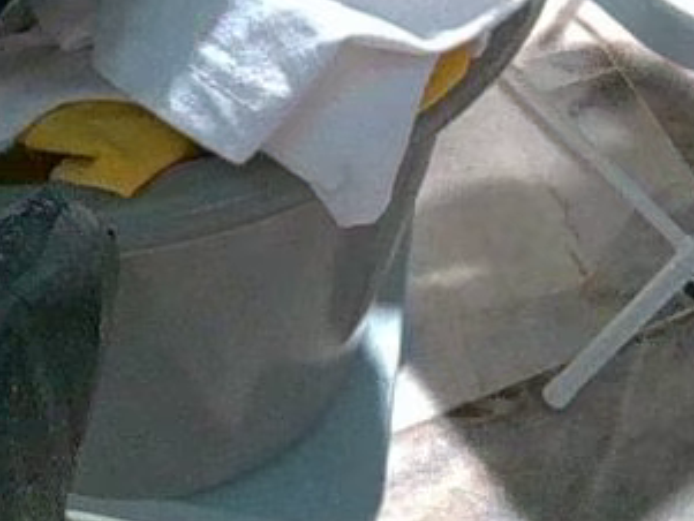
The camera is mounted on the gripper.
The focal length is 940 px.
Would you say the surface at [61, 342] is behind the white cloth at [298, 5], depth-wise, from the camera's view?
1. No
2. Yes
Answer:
1
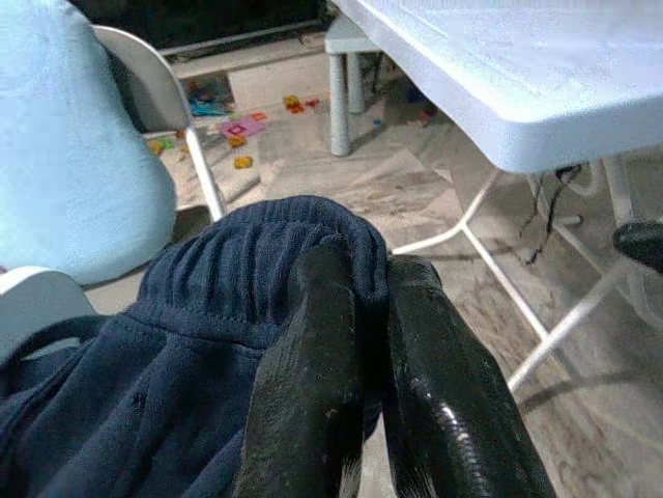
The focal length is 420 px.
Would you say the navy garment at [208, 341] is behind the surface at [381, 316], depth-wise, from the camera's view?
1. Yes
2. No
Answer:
1
